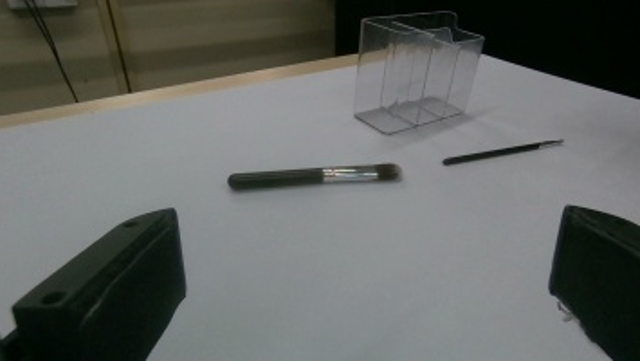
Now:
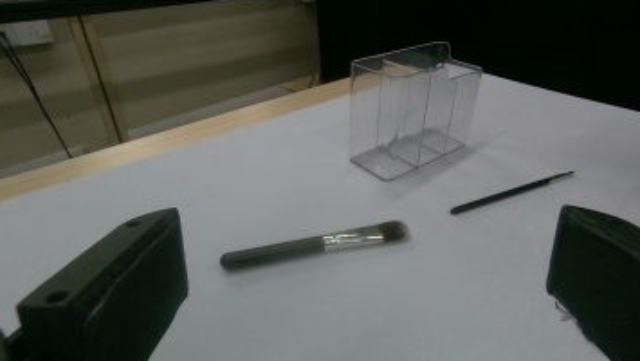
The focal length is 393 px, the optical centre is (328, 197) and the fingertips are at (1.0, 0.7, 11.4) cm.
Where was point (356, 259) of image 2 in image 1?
[352, 191]
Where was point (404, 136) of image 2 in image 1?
[407, 101]
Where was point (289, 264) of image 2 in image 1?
[289, 189]
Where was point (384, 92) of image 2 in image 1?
[391, 54]
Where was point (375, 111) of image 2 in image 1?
[381, 72]
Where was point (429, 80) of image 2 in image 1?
[434, 46]
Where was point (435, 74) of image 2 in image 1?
[440, 41]
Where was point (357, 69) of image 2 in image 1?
[367, 27]
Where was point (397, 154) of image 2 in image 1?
[399, 114]
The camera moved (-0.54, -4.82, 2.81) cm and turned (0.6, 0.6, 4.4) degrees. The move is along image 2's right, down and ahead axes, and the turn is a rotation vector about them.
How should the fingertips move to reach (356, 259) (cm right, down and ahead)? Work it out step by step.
Match in image 1: (352, 191)
Lens distortion: small
With the camera's turn undone = (352, 191) rotated by (-0.6, -0.6, -4.4) degrees = (348, 193)
Shift in y = 193 - 259 = -66 px
Pixels from centre = 193 - 197 = -4 px
Depth = (focal length * move down - pixels from centre * move ahead) / shift = (393 * (-4.82) - (-4) * 2.81) / (-66) = (-1894.26 - (-11.24)) / (-66) = -1883.02 / (-66) = 28.5 cm
Right of the camera = (x - centre x) * depth / focal length = (356 - 328) * 28.5 / 393 = 2.0 cm
Down from the camera = (y - centre y) * depth / focal length = (259 - 197) * 28.5 / 393 = 4.5 cm
From the fingertips = (right, down, depth) - fingertips = (2.0, 4.5, 28.5) - (1.0, 0.7, 11.4) = (1.0, 3.8, 17.1) cm
Would closing now pinch that exact spot? no
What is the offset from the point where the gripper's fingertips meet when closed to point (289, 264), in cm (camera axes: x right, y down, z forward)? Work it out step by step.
Match in image 1: (289, 189)
Lens distortion: small
With the camera's turn undone = (289, 189) rotated by (-0.6, -0.6, -4.4) degrees = (285, 196)
Shift in y = 196 - 264 = -68 px
Pixels from centre = 196 - 197 = -1 px
Depth = (focal length * move down - pixels from centre * move ahead) / shift = (393 * (-4.82) - (-1) * 2.81) / (-68) = (-1894.26 - (-2.81)) / (-68) = -1891.45 / (-68) = 27.8 cm
Right of the camera = (x - centre x) * depth / focal length = (289 - 328) * 27.8 / 393 = -2.8 cm
Down from the camera = (y - centre y) * depth / focal length = (264 - 197) * 27.8 / 393 = 4.7 cm
From the fingertips = (right, down, depth) - fingertips = (-2.8, 4.7, 27.8) - (1.0, 0.7, 11.4) = (-3.8, 4.0, 16.4) cm
Would closing now pinch that exact spot? no
